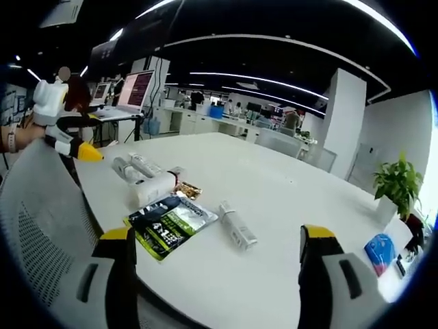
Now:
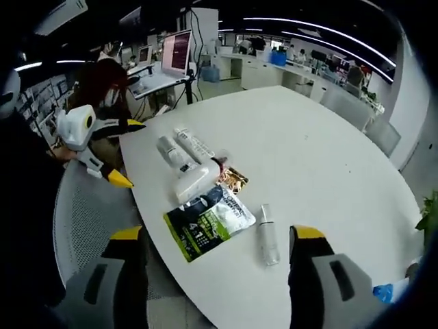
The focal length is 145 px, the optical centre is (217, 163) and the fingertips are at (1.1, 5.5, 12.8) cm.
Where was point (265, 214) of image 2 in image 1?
[225, 208]
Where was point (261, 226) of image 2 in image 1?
[225, 217]
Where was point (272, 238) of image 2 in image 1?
[239, 222]
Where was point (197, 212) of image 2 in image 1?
[158, 214]
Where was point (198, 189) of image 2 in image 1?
[157, 195]
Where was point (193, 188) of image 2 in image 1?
[153, 193]
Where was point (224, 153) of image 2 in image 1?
[178, 169]
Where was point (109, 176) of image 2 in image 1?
[80, 147]
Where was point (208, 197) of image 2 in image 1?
[167, 203]
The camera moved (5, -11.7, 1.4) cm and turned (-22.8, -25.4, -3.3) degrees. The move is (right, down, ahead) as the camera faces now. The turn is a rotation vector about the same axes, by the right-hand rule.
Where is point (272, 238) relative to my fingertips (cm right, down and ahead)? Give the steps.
Same point in image 1: (239, 222)
Lens distortion: too large to triangulate
Estimated depth ≈ 21.9 cm
Right of the camera ≈ 9.7 cm
Down from the camera ≈ 13.2 cm
From the fingertips = (right, down, depth) - fingertips = (9.7, 13.2, 21.9) - (1.1, 5.5, 12.8) = (8.6, 7.7, 9.1) cm
Would closing now pinch that exact spot? no
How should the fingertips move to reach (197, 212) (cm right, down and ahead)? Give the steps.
Same point in image 1: (158, 214)
Lens distortion: small
Corrected for the turn = (158, 214) rotated by (22.8, 25.4, 3.3) degrees = (226, 151)
Parallax in y = 151 - 212 = -61 px
Pixels from centre = 151 - 163 = -12 px
Depth = (focal length * move down - pixels from centre * move ahead) / parallax = (145 * (-11.7) - (-12) * 1.4) / (-61) = (-1696.5 - (-16.8)) / (-61) = -1679.7 / (-61) = 27.5 cm
Right of the camera ≈ -4.1 cm
Down from the camera ≈ 9.7 cm
From the fingertips = (right, down, depth) - fingertips = (-4.1, 9.7, 27.5) - (1.1, 5.5, 12.8) = (-5.2, 4.2, 14.7) cm
Would closing now pinch that exact spot? no
